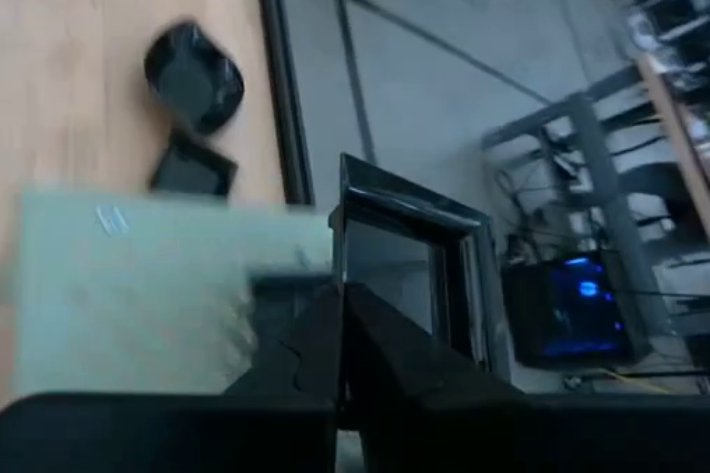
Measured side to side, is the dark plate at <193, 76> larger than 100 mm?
no

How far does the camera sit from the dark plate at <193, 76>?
The camera is 36.9 cm from the dark plate at <193, 76>.

